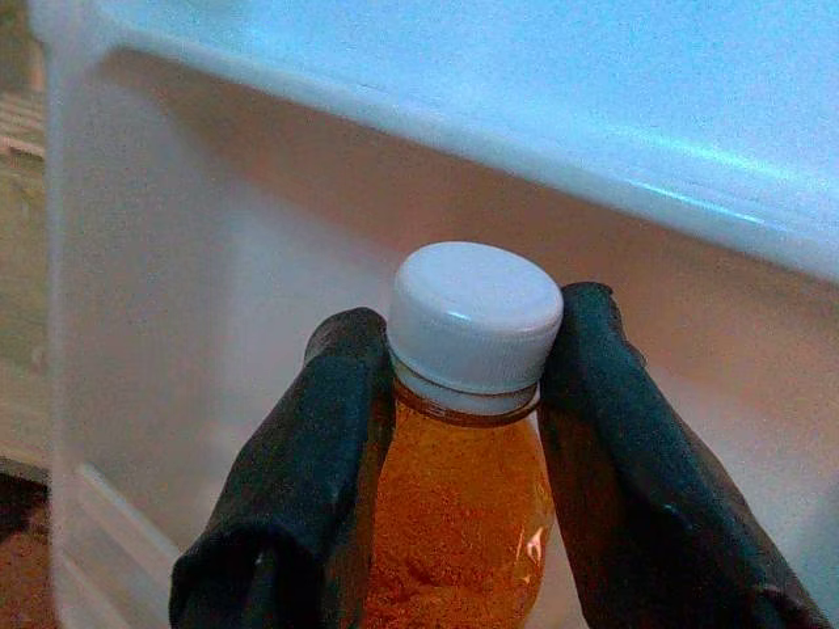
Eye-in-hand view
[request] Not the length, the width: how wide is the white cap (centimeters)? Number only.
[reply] 2.5
